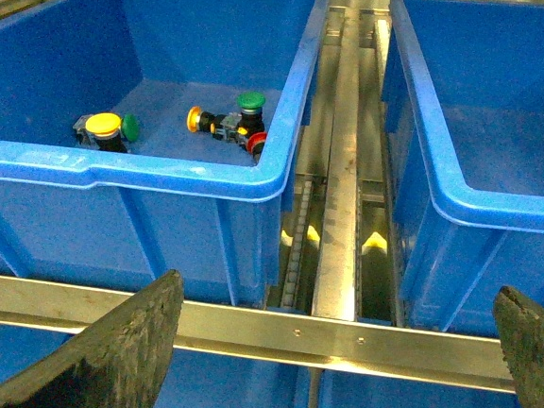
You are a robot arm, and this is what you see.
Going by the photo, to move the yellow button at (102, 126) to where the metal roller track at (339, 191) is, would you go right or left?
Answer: right
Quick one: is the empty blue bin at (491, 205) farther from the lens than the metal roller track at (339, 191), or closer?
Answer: closer
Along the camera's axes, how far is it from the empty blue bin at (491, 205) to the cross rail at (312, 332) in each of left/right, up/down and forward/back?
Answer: left by 10.0 centimeters; down by 11.1 centimeters; forward by 11.2 centimeters
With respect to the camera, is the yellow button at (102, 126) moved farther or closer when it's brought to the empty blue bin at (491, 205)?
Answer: closer
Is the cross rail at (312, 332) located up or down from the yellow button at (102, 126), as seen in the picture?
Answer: down
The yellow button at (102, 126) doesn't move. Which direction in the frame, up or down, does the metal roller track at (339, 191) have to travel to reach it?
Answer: up
